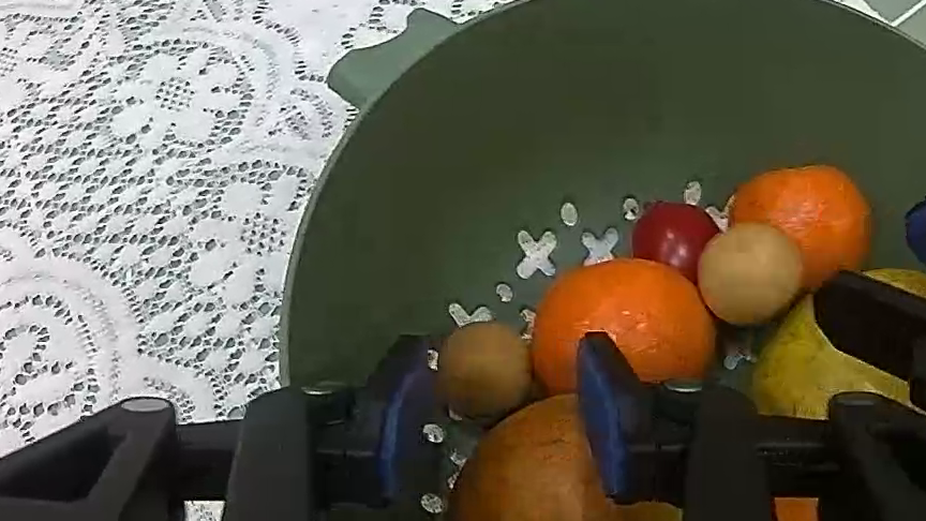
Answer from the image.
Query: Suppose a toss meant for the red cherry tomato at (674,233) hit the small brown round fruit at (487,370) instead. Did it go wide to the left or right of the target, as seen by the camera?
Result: left
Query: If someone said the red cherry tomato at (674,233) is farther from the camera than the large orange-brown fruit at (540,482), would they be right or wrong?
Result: right
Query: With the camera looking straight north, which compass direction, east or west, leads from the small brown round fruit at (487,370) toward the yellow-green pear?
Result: east
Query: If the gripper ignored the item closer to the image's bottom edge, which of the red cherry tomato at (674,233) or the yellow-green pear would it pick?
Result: the red cherry tomato
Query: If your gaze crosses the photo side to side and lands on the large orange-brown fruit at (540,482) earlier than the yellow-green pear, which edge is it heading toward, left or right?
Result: right
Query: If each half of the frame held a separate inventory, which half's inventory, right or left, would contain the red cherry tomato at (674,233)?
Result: right
